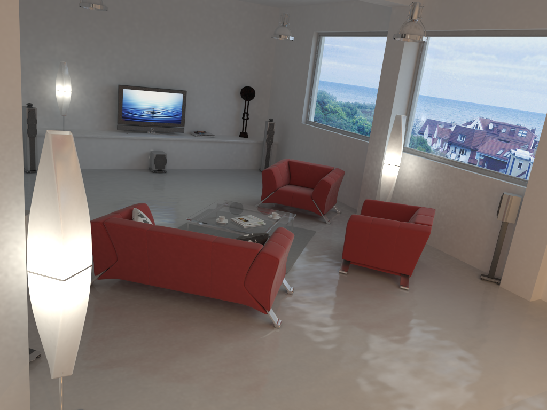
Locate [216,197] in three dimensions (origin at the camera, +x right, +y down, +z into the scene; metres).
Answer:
(-0.97, -0.12, 8.05)

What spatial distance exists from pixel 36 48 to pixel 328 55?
535 cm

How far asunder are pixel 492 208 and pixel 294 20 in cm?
603

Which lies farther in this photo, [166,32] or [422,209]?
[166,32]

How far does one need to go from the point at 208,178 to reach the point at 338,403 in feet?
21.3

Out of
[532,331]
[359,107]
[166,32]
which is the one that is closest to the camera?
[532,331]

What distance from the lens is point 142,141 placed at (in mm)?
9266

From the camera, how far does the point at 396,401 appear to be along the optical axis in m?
3.43

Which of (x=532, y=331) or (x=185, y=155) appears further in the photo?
(x=185, y=155)

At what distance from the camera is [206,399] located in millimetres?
3226

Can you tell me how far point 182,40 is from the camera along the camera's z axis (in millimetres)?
9658

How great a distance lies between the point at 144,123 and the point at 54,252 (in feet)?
24.8

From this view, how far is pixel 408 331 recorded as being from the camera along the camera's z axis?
4.44 m

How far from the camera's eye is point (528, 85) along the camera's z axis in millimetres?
5697

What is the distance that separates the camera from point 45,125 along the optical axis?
8911mm

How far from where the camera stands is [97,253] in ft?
14.2

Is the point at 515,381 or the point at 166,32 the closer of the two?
the point at 515,381

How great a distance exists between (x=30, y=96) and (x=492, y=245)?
8.08m

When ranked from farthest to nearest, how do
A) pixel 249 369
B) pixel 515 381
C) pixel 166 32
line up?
1. pixel 166 32
2. pixel 515 381
3. pixel 249 369

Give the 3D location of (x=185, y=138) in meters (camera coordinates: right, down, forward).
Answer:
(-1.79, -1.35, 9.63)

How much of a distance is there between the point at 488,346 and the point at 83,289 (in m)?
3.58

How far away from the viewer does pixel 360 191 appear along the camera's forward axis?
7.96 m

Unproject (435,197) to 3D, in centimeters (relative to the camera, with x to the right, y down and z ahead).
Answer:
(233, -11, 684)
